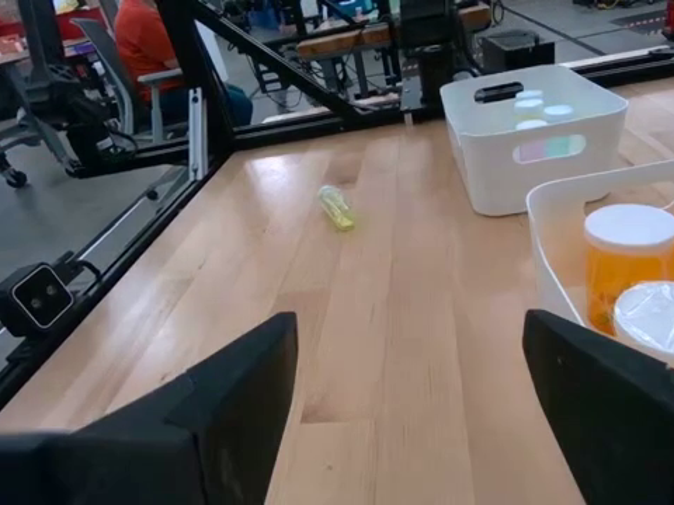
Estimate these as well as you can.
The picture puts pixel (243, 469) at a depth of 75 mm.
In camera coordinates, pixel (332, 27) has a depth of 2202 mm.
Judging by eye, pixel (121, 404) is 321 mm from the camera.
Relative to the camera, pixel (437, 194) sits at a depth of 473 mm.
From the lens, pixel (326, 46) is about 1964 mm away.
